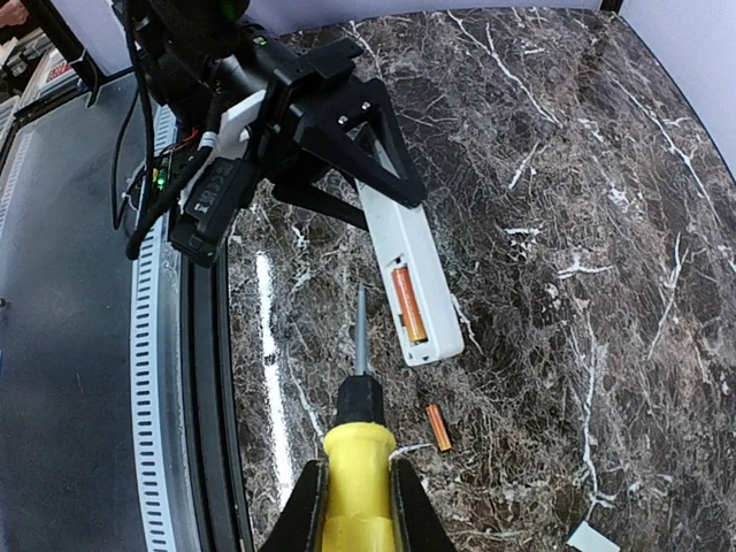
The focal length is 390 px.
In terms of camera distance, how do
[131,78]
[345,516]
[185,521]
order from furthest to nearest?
[131,78], [185,521], [345,516]

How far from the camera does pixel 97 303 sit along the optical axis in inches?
16.32

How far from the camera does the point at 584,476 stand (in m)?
0.30

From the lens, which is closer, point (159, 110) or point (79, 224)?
point (79, 224)

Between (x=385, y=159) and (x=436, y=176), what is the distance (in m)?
0.22

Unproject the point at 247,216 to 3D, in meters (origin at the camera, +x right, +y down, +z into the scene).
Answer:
(-0.124, -0.068, 0.432)

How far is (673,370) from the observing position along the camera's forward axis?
318 millimetres

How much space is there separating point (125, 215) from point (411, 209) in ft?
1.35

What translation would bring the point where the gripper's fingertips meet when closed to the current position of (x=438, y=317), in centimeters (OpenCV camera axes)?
(4.3, -3.0, 11.5)

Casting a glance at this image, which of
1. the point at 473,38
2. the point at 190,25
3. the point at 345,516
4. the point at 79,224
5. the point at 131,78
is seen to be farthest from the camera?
the point at 131,78

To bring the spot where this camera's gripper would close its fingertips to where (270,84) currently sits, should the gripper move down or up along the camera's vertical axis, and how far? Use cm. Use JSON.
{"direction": "up", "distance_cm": 15.1}

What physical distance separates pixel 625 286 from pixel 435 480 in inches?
11.00

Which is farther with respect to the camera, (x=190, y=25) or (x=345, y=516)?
(x=190, y=25)

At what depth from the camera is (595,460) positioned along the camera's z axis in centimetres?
30.3

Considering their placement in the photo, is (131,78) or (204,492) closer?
(204,492)

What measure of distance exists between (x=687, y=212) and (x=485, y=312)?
1.040 ft

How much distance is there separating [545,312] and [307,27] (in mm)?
557

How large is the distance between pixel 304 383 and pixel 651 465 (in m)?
0.37

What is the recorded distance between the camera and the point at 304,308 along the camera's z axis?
0.39 metres

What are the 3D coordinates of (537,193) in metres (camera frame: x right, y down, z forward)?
(0.202, -0.093, 0.404)

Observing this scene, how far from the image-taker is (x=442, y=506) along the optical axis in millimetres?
309

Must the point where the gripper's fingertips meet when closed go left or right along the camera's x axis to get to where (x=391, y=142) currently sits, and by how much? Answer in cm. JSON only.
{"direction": "right", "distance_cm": 1.9}

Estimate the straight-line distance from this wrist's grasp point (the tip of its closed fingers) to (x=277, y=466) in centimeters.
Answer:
28.4

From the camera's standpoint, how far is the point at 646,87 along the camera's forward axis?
448 mm

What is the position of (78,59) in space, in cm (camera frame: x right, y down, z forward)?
(-49.5, -38.7, 50.5)

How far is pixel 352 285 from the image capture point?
0.39 m

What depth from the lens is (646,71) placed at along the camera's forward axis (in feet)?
1.51
